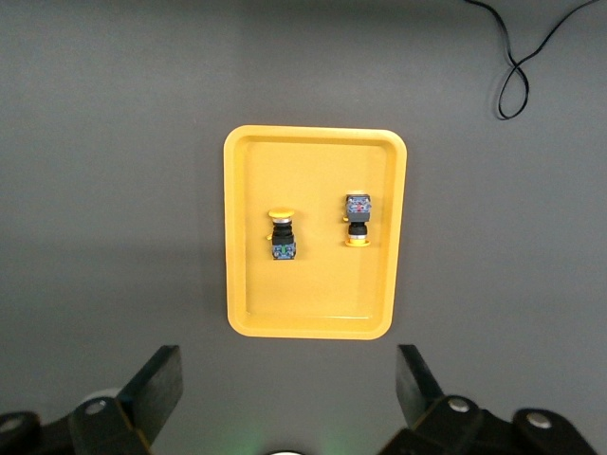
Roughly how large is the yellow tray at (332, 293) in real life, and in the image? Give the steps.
Real span ≈ 33.1 cm
Edges: (308, 336), (316, 128)
Apparent span = √((316 - 308)² + (336 - 128)²) = 208 px
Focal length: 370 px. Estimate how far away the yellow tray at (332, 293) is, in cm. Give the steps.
Depth = focal length · real span / apparent span = 370 · 33.1 / 208 = 58.9 cm
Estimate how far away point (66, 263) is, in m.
0.605
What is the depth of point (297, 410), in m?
0.666
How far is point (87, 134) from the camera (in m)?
0.557
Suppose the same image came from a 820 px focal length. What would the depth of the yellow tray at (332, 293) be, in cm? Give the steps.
Depth = focal length · real span / apparent span = 820 · 33.1 / 208 = 130.5 cm
